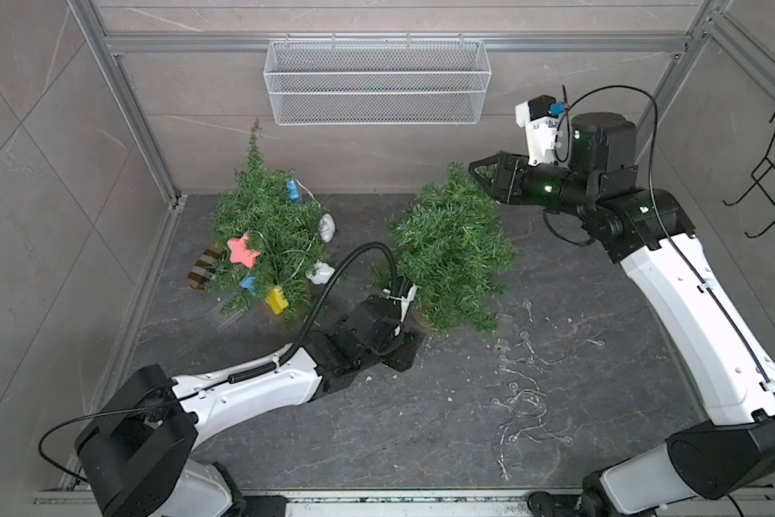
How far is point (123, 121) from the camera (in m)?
1.05
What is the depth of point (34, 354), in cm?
76.3
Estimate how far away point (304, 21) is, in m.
0.92
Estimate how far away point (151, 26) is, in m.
0.92
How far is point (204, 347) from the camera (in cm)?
95.1
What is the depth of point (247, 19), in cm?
91.6
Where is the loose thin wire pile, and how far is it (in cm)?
(525, 406), 87.3 cm
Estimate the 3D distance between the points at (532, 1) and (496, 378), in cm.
73.7
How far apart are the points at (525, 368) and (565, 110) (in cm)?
54.1
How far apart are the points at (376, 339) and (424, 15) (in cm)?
63.5
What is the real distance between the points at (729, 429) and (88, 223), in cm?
104.3
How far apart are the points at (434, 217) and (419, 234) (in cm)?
4.4
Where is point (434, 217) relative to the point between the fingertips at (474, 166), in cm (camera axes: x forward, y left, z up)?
2.2, 5.8, -7.7
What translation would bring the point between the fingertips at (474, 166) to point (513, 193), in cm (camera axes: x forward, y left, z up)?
-9.0, -3.2, -4.8
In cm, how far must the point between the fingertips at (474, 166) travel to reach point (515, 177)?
10.7
